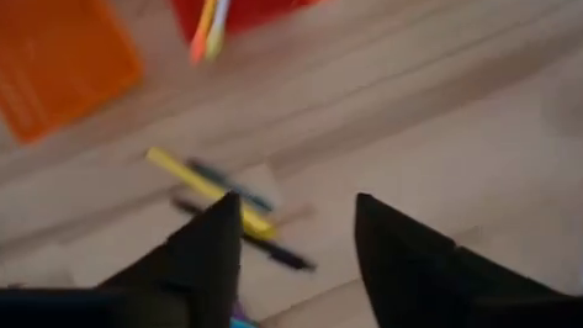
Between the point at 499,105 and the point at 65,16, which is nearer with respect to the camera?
the point at 65,16

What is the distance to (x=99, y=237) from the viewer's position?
1.173 ft

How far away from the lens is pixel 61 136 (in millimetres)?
346

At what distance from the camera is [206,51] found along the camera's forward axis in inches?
11.29

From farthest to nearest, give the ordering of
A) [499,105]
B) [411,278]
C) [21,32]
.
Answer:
[499,105], [21,32], [411,278]

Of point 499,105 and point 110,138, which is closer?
point 110,138

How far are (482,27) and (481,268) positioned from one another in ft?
1.23

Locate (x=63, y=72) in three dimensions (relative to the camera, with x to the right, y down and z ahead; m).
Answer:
(-0.205, -0.082, 0.340)

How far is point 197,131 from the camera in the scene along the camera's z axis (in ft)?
1.18

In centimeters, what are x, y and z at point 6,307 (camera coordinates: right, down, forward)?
(-2.5, 1.3, 3.4)

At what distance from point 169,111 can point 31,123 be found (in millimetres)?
112

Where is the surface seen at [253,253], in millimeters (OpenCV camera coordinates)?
(-36, 83, 374)

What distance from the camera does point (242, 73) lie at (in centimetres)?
35.9

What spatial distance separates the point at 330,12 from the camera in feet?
1.19

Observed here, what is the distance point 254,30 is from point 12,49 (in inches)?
8.52

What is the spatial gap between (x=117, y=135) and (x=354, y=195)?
0.23 m

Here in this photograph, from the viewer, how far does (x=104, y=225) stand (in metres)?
0.36

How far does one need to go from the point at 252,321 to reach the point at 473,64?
31.9 cm

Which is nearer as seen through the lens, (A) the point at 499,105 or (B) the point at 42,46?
(B) the point at 42,46

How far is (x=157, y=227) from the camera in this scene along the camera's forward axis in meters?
0.36

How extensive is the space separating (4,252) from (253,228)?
9.01 inches

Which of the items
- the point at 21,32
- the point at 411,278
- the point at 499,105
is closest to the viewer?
the point at 411,278

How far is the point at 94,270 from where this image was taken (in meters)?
0.36
